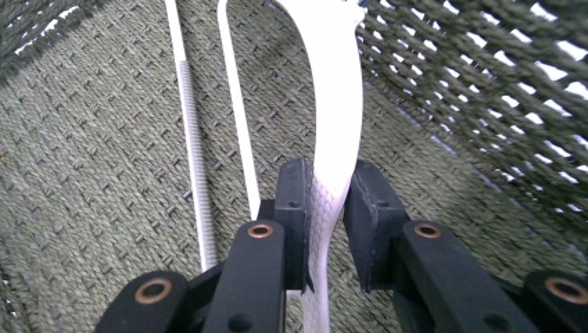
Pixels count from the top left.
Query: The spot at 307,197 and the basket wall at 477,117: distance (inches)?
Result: 4.3 in
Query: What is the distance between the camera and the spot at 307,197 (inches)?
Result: 3.4 in
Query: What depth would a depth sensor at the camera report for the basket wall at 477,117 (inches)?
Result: 5.7 in
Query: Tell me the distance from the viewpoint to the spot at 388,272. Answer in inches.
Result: 3.0 in
